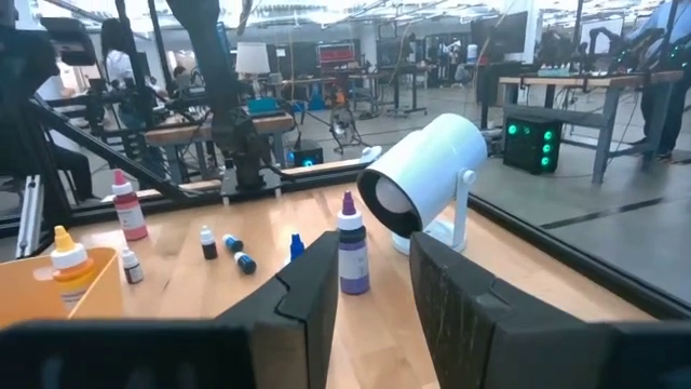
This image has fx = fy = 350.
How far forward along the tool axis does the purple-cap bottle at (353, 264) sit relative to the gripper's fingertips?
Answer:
Approx. 23.9 cm.
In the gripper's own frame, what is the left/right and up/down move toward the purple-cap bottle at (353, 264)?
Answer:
0.4 cm left; 15.1 cm down.
